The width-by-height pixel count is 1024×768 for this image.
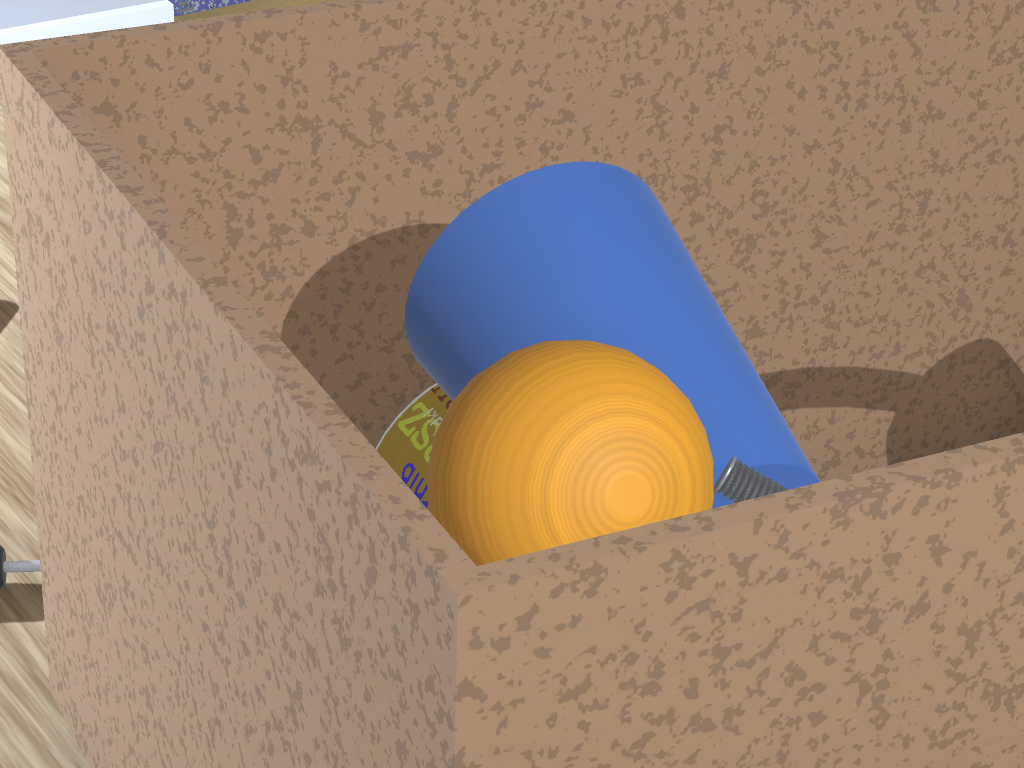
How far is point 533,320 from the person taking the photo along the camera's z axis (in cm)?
60.6

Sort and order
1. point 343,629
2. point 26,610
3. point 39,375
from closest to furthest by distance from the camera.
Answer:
1. point 343,629
2. point 39,375
3. point 26,610

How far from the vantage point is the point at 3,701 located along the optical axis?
739mm

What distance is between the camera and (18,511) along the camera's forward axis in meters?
0.841

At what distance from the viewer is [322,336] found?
28.43 inches

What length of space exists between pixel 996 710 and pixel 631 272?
0.173 metres

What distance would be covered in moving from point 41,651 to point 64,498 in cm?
11.0

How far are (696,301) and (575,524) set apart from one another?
11.7 cm

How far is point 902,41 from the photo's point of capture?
0.774 meters

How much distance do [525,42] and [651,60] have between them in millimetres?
47

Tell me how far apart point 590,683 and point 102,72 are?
293mm

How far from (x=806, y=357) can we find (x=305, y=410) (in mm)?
385

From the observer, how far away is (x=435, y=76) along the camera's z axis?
699 millimetres

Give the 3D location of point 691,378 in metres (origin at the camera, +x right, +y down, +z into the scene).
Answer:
(0.046, -0.001, 0.587)

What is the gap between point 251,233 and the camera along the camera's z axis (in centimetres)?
69.4

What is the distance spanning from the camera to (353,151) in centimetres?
69.8

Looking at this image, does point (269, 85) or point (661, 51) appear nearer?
point (269, 85)

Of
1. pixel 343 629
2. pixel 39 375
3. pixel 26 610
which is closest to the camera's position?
pixel 343 629

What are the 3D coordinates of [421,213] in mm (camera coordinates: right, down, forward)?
(-28, -53, 719)

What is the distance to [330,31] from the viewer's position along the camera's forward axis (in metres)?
0.676

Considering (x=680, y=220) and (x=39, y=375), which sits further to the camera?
(x=680, y=220)

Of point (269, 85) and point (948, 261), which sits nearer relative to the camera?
point (269, 85)

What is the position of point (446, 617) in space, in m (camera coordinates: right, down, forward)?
(-0.012, 0.042, 0.412)
